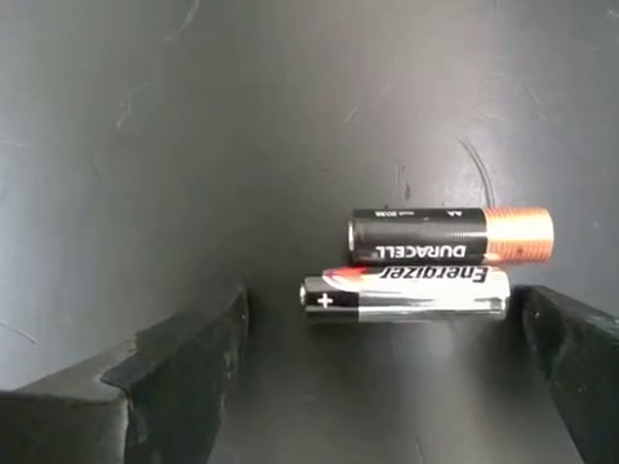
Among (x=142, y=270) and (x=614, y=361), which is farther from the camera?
(x=142, y=270)

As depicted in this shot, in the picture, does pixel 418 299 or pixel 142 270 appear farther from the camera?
pixel 142 270

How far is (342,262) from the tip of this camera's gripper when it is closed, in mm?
16

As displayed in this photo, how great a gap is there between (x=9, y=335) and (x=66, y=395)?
0.082m

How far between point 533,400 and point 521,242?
45 millimetres

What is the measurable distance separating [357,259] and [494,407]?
0.183ft

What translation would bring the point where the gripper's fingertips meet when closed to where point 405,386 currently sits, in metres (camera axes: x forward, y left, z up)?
(0.003, -0.006, -0.023)

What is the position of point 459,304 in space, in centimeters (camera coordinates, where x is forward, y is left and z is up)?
(9.8, -3.6, -1.8)

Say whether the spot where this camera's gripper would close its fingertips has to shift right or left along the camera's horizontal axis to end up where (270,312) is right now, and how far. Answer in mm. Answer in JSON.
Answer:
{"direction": "left", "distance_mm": 30}

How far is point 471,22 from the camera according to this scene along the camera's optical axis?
0.386 ft

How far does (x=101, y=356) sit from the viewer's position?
0.229 feet

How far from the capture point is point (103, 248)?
121 millimetres

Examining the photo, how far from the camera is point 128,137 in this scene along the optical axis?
0.123m

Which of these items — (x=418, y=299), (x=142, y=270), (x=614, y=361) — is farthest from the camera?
(x=142, y=270)

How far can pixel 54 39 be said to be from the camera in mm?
128

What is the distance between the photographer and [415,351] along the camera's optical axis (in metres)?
0.111

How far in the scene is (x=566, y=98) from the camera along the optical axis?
0.113 m

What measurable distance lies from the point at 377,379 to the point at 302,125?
7.3 cm

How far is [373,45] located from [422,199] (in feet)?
0.153

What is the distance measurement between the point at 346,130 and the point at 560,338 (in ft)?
0.246

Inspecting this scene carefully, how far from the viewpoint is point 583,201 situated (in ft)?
0.364

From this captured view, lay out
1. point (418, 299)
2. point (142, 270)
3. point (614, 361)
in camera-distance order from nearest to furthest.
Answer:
point (614, 361)
point (418, 299)
point (142, 270)

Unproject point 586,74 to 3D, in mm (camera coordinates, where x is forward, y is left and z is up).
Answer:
(114, -80, 46)

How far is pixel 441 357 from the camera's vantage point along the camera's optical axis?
0.111 meters

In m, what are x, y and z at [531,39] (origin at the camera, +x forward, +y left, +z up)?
(0.116, -0.064, 0.056)

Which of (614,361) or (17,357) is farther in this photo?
(17,357)

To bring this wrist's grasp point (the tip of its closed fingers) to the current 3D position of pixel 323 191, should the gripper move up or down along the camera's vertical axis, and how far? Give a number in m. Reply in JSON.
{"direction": "up", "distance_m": 0.030}
